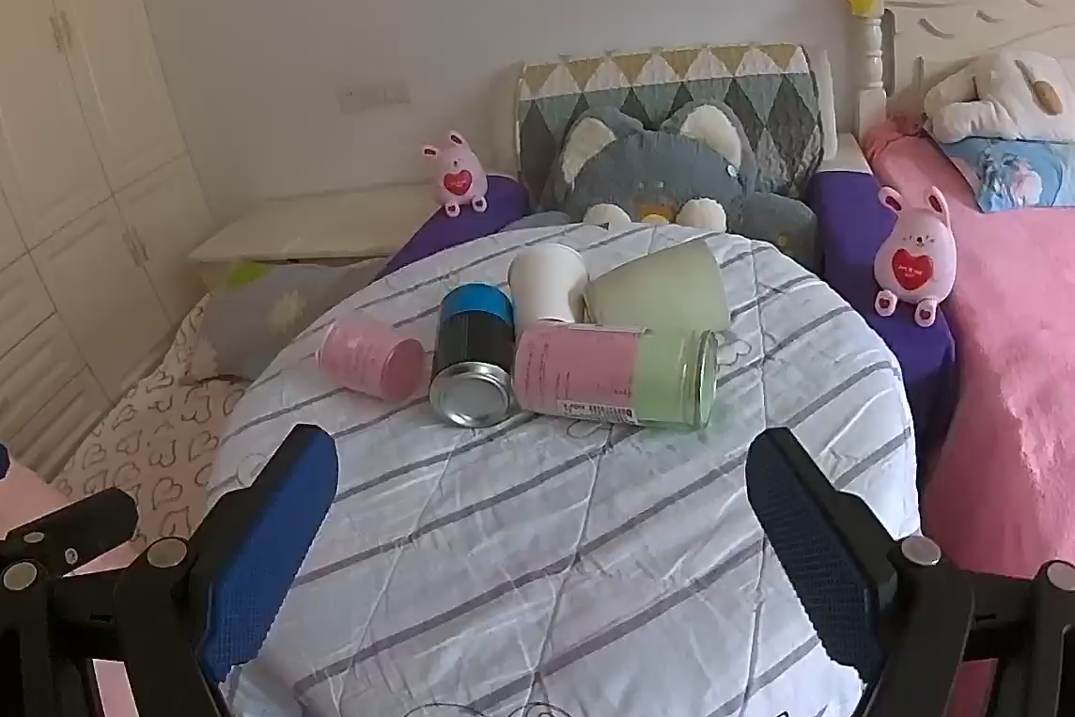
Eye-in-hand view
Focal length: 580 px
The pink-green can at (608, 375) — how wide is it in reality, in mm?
~62 millimeters

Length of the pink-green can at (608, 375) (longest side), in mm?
~134 millimeters

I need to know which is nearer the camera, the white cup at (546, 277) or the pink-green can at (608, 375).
the pink-green can

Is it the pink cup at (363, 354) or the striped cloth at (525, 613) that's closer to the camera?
the striped cloth

